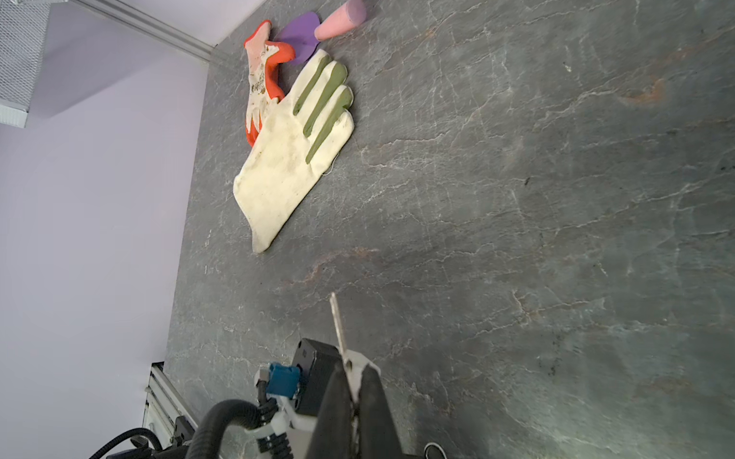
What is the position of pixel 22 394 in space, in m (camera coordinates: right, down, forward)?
(-0.634, 0.282, 0.589)

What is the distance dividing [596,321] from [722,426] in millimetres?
59

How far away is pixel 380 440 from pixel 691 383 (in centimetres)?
19.0

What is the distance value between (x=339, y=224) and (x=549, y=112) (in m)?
0.218

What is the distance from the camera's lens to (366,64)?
0.356m

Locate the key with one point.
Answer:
(339, 321)

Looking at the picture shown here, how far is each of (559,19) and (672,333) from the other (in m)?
0.194

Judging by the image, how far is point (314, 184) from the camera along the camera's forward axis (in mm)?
394

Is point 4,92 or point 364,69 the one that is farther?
point 4,92

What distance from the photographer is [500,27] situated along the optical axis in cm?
25.4

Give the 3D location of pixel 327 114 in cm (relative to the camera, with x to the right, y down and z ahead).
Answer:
(-4.7, -12.9, 37.5)

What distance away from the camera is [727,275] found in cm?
16.7

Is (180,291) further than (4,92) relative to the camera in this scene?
Yes

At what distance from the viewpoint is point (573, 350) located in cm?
20.8

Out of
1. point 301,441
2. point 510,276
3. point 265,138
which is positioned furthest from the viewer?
point 265,138

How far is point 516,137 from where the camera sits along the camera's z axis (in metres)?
0.239

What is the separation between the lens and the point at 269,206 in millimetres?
457

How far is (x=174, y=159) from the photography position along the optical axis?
0.748 meters
